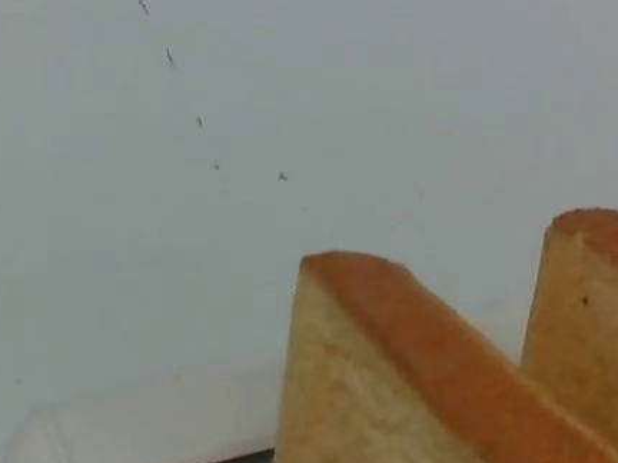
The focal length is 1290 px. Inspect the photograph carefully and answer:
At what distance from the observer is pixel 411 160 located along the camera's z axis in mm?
458

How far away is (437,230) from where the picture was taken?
47.2 cm

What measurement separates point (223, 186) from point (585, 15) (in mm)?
138

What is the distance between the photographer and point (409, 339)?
0.171 metres

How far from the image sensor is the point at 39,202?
0.420 metres

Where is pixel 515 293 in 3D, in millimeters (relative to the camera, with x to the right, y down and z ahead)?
(78, 24, 494)

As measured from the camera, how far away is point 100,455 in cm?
22.9

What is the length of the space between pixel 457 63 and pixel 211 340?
12.9 centimetres

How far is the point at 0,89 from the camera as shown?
40.2cm

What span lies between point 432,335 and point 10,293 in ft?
0.926

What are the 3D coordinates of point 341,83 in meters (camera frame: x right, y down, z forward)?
(0.011, -0.049, 0.438)

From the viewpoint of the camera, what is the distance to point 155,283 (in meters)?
0.445

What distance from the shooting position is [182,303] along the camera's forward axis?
0.452 m

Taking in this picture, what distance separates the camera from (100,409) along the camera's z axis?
0.795 feet

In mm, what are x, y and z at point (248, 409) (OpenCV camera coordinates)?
(-12, 34, 245)
